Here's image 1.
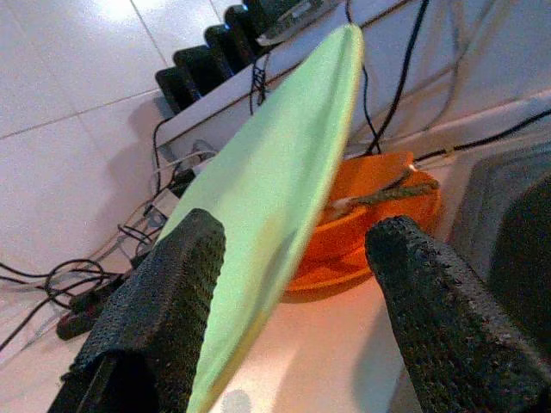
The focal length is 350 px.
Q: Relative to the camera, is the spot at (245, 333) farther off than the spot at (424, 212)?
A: No
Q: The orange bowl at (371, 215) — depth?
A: 12.1in
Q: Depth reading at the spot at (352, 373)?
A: 8.4in
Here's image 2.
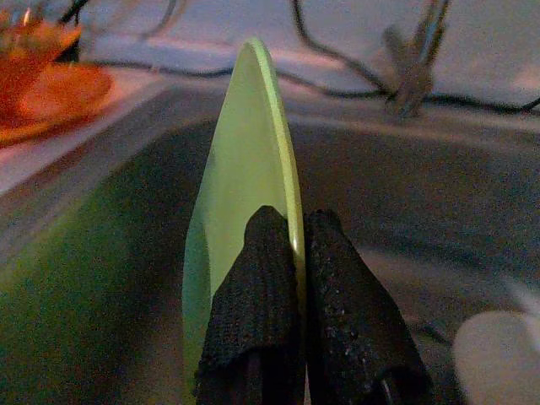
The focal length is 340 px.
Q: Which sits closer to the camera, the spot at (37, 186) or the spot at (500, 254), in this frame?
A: The spot at (37, 186)
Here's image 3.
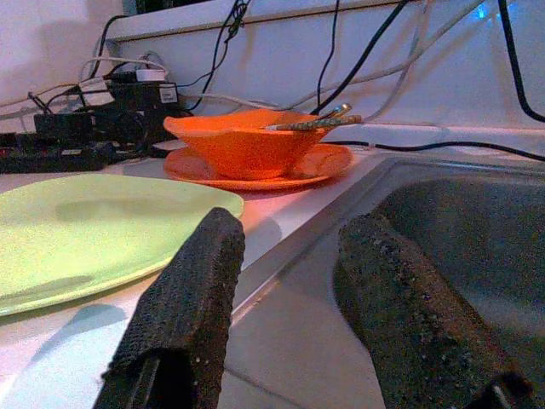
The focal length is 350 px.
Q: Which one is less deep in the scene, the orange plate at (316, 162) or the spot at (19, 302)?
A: The spot at (19, 302)
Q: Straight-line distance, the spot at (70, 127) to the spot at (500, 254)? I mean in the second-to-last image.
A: 17.3in
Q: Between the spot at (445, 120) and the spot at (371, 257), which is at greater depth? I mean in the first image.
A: The spot at (445, 120)
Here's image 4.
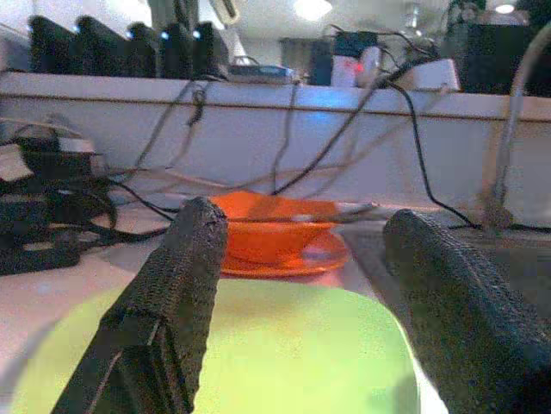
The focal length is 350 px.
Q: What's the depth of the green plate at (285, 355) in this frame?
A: 9.4in
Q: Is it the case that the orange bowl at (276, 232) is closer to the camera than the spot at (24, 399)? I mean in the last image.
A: No
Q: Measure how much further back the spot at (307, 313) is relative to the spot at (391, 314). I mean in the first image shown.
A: 7.8in
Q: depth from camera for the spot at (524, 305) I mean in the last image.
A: 2.4in
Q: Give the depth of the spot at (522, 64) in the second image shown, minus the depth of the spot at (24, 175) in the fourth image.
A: -5.1in
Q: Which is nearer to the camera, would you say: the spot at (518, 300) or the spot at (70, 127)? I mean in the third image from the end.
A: The spot at (70, 127)
